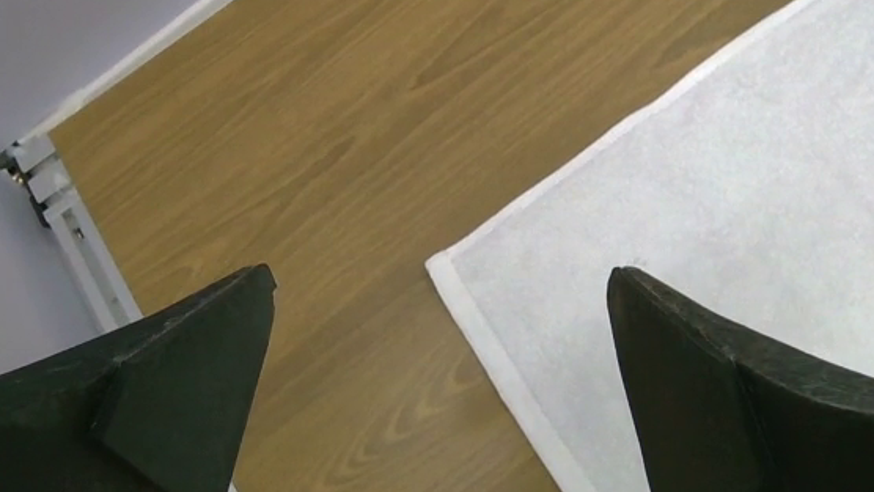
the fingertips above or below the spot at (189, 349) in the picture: above
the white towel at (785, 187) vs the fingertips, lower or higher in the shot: higher
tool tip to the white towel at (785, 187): 11.3 inches
